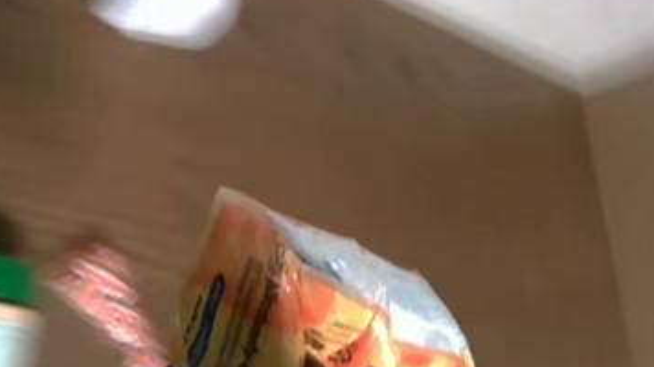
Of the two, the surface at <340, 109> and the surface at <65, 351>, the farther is the surface at <340, 109>.
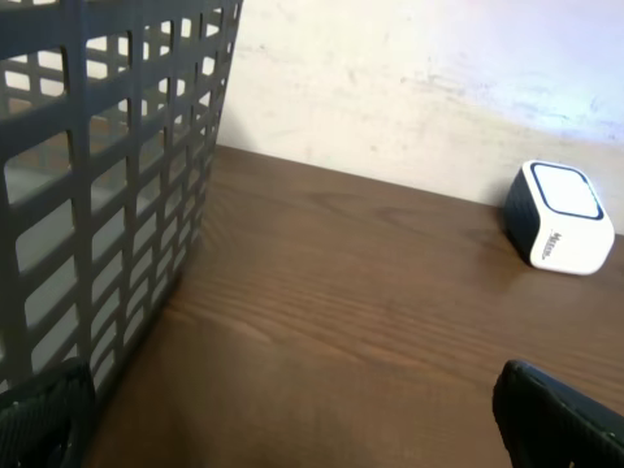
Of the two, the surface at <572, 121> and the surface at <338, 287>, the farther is the surface at <572, 121>.
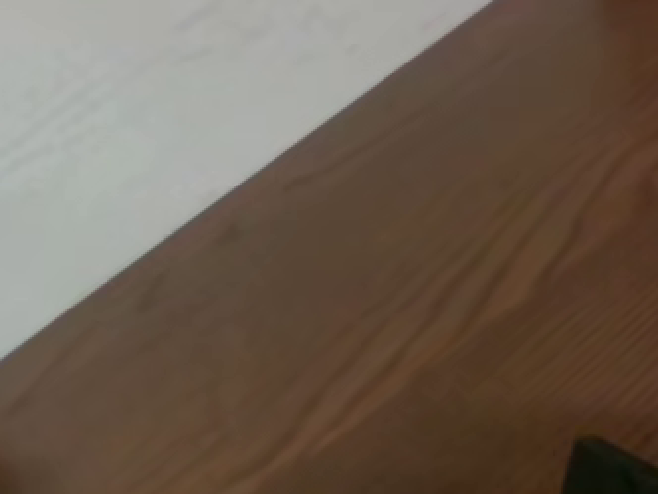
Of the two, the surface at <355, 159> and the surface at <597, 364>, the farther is the surface at <355, 159>.
